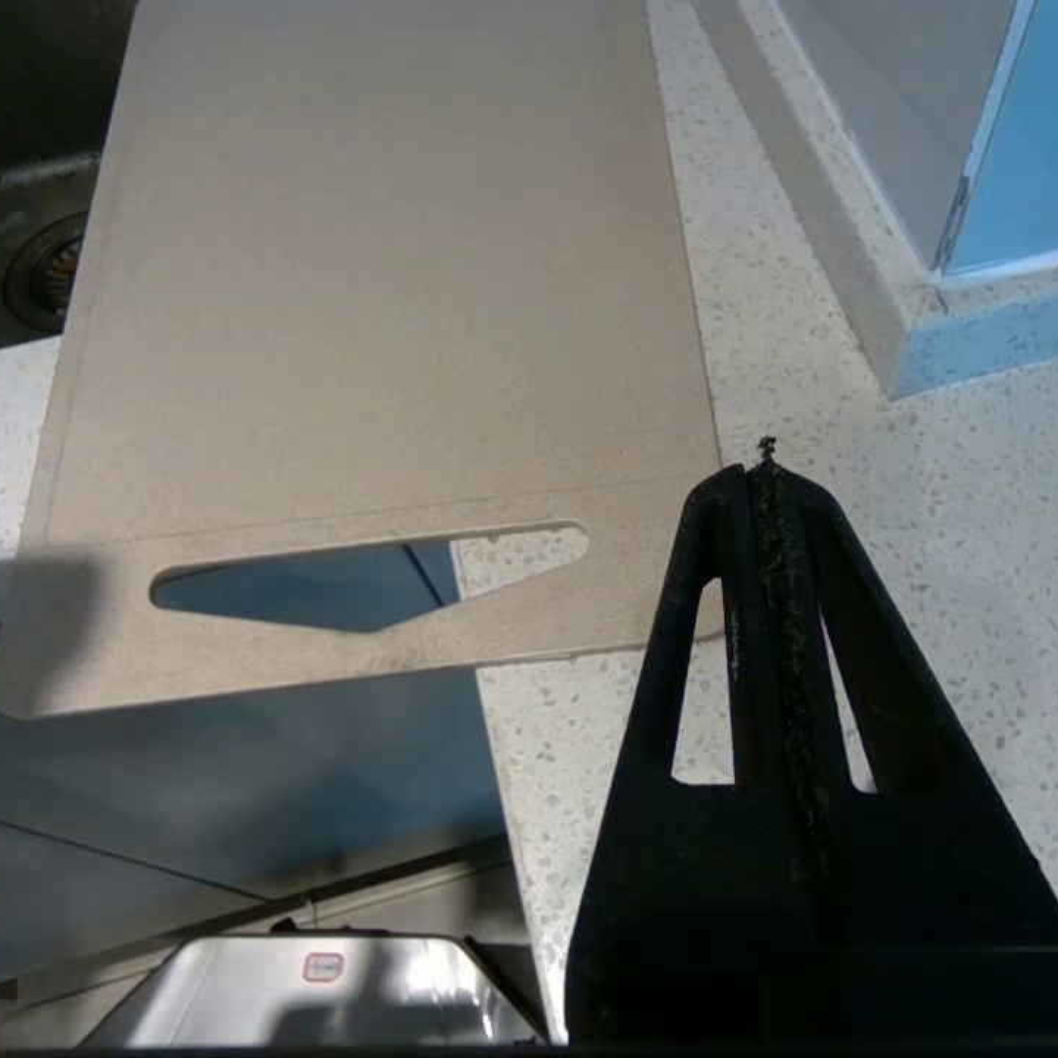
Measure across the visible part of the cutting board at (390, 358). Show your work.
True size ≈ 23.1 cm
Edge pixels: (60, 358), (704, 358)
Size in the image = 704 - 60 = 644 px
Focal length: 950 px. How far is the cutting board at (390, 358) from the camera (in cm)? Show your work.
Depth = focal length × true size / size in the image = 950 × 23.1 / 644 = 34.1 cm
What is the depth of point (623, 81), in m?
0.385
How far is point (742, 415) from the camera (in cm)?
33.7
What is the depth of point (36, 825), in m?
0.521
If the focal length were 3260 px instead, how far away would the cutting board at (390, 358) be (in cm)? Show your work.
Depth = focal length × true size / size in the image = 3260 × 23.1 / 644 = 116.9 cm
